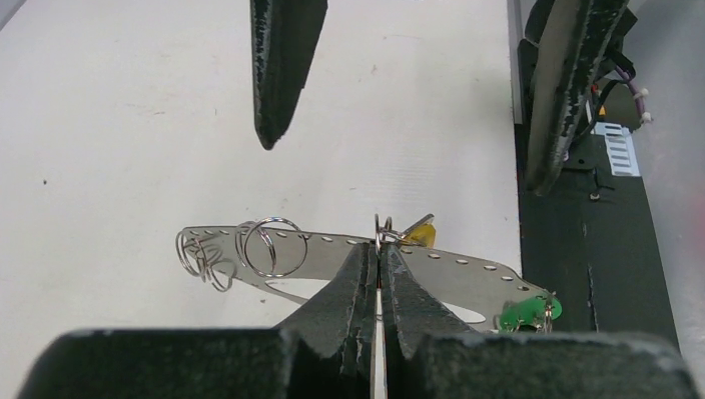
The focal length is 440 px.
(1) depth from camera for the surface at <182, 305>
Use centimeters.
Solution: Approximately 40.7 cm.
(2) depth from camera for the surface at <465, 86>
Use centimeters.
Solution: Approximately 51.1 cm.
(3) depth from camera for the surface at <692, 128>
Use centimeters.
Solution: Approximately 45.7 cm.
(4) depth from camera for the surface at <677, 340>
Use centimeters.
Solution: Approximately 34.6 cm.
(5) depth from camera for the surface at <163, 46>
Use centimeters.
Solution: Approximately 58.6 cm.
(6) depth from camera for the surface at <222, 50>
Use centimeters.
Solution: Approximately 57.2 cm.
